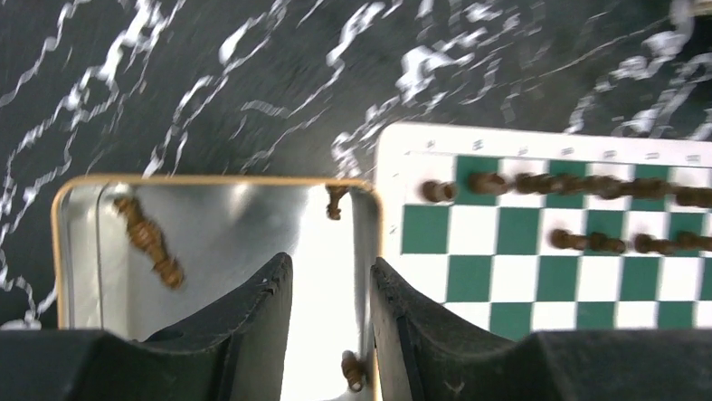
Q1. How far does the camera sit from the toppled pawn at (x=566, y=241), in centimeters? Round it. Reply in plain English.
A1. It's 30 cm away.

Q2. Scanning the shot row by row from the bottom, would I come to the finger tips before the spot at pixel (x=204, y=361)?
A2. No.

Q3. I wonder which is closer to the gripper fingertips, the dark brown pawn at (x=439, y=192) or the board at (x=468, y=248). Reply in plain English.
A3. the dark brown pawn

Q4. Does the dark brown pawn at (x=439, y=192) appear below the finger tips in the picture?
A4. No.

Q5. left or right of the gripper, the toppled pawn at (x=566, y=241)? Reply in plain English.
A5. The toppled pawn at (x=566, y=241)? right.

